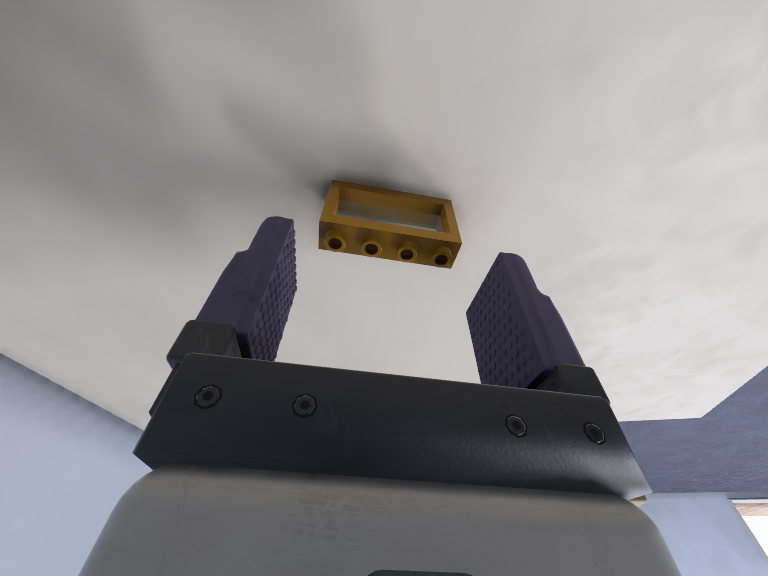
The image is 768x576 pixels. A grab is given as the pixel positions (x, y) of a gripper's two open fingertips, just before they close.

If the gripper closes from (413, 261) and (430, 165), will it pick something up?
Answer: Yes

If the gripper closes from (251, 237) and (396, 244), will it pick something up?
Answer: No

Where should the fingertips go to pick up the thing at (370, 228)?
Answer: [[315, 241], [475, 179]]

